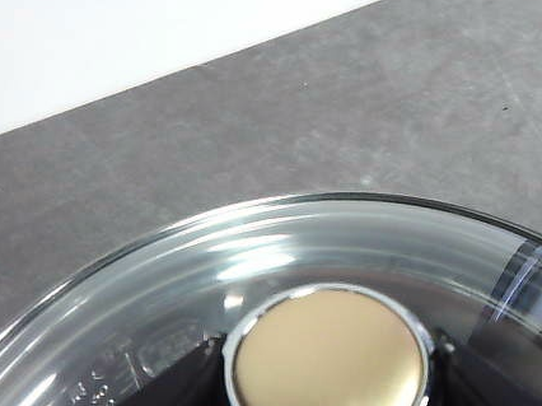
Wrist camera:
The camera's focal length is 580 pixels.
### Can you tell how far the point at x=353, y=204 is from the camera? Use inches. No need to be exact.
8

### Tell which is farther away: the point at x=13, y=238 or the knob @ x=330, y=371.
point at x=13, y=238

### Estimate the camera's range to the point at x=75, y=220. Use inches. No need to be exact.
19

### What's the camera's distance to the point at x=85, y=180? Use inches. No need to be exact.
21

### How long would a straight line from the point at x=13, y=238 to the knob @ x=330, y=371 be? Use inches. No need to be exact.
16

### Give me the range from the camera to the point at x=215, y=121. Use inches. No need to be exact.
23

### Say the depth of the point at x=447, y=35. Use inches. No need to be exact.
28

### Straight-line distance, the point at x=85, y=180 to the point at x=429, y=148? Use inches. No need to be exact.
12

